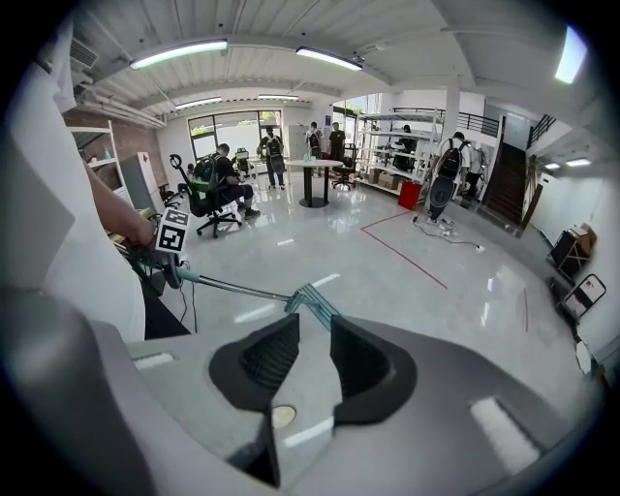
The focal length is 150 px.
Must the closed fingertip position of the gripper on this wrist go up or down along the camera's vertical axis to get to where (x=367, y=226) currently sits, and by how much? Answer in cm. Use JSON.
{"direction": "up", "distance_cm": 33.0}

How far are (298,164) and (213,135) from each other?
433.4 cm

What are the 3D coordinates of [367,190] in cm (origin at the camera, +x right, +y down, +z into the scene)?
(123.0, -128.5, 301.4)

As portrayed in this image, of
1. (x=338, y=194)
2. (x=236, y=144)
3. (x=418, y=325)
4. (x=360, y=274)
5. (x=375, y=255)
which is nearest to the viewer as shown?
(x=418, y=325)

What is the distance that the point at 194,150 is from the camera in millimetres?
3394

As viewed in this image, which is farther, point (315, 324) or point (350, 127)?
point (350, 127)

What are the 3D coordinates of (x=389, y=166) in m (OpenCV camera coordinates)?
(1.684, -1.781, 2.717)

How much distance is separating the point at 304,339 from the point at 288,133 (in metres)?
5.706

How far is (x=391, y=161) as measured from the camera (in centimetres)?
268.7

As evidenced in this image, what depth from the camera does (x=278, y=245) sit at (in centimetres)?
149.2

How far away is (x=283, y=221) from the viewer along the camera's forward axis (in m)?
1.886

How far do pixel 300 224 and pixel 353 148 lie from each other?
2.372 meters

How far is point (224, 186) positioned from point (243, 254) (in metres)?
0.726

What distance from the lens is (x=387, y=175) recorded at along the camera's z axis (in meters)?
2.569

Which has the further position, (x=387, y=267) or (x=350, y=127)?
(x=350, y=127)

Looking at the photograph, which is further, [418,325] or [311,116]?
[311,116]

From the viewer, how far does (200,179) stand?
1149 mm

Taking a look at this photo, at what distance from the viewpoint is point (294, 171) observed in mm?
4348

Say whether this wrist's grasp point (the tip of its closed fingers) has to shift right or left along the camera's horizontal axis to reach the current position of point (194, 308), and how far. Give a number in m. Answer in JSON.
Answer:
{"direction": "left", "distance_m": 0.883}

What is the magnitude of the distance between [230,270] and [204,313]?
435 millimetres

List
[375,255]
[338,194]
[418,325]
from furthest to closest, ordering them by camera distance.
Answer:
[338,194], [375,255], [418,325]

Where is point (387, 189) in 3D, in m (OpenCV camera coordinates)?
(1.520, -1.181, 2.635)

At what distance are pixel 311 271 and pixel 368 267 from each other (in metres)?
0.498

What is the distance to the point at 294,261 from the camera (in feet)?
4.303

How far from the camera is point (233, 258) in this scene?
1338 mm

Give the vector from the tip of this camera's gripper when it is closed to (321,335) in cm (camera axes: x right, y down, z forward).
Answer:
(6.0, 47.0, 69.0)

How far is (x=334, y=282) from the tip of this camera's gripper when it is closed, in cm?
104.8
